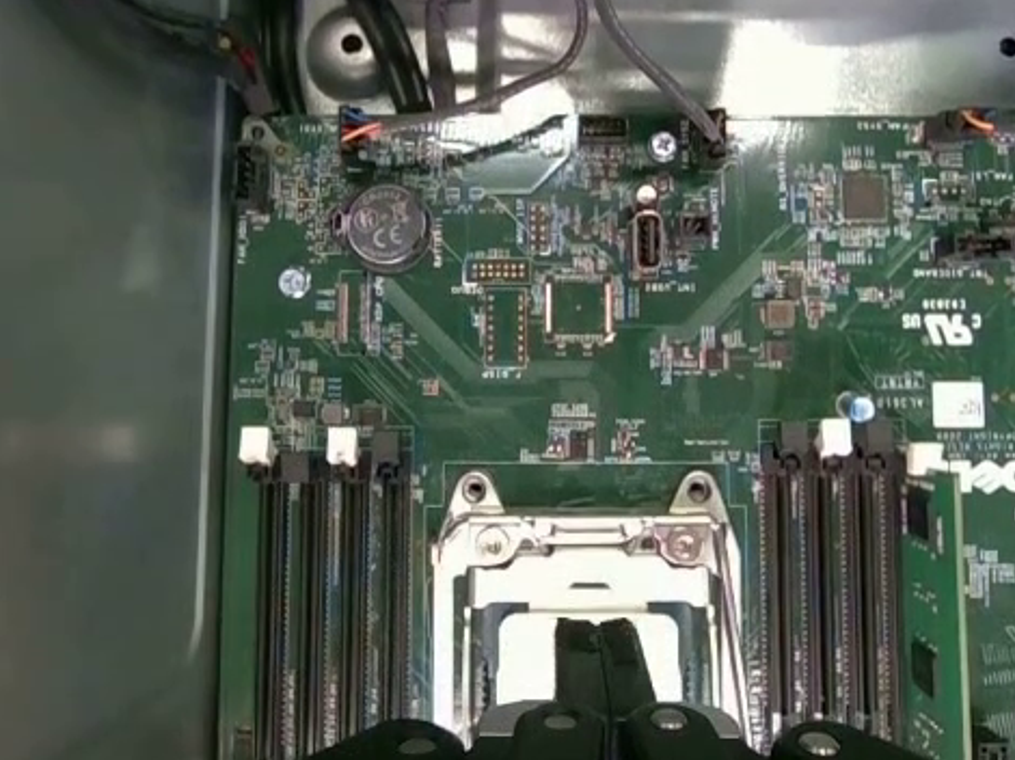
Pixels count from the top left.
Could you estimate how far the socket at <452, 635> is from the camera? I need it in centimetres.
20.7 cm.
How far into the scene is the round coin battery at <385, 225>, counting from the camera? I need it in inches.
8.4 in.
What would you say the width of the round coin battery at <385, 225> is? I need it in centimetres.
2.1 cm.
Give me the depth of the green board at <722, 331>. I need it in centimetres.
21.7 cm.
